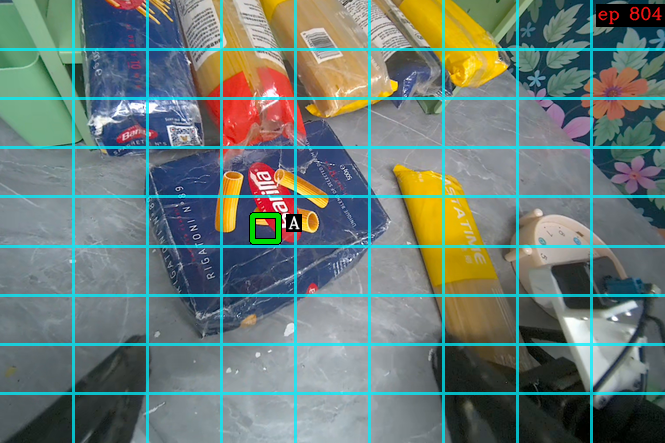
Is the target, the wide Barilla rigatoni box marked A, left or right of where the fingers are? Left.
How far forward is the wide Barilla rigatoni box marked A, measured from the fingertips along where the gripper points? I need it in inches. Approx. 6.2 inches.
